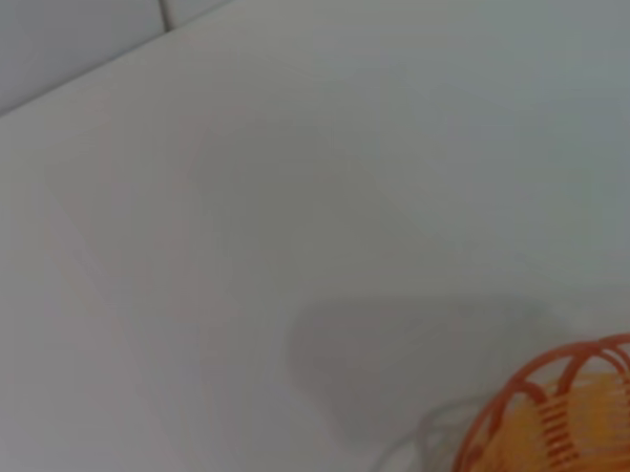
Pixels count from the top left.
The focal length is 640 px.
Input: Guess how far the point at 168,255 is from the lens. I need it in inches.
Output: 10.6
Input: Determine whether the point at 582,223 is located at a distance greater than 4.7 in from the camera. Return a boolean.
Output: true
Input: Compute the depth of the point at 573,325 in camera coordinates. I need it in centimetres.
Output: 24.7
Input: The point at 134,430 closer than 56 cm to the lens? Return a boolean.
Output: true
